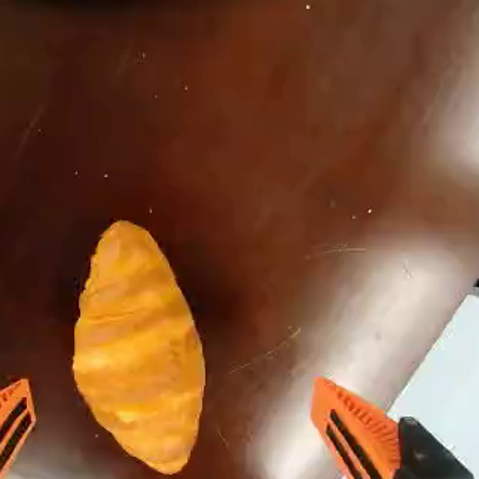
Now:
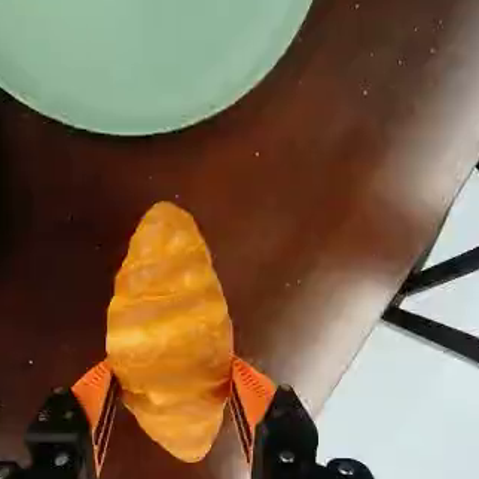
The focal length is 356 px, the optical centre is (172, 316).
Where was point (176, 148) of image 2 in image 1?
[177, 3]
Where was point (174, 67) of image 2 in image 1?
out of view
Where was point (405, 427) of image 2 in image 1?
[454, 405]
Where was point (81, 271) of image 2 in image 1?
[47, 207]
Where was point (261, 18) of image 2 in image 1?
out of view
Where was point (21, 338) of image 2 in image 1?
out of view
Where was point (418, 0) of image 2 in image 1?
out of view
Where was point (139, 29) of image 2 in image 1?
out of view
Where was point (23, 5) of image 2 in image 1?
out of view
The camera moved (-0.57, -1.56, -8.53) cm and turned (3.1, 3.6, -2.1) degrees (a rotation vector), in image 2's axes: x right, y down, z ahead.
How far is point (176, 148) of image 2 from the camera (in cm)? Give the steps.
Match in image 1: (177, 3)
Lens distortion: too large to triangulate
Depth by eye ≈ 25.6 cm
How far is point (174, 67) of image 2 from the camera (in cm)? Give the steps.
Match in image 1: out of view, so can't triangulate
Depth by eye ≈ 22.3 cm
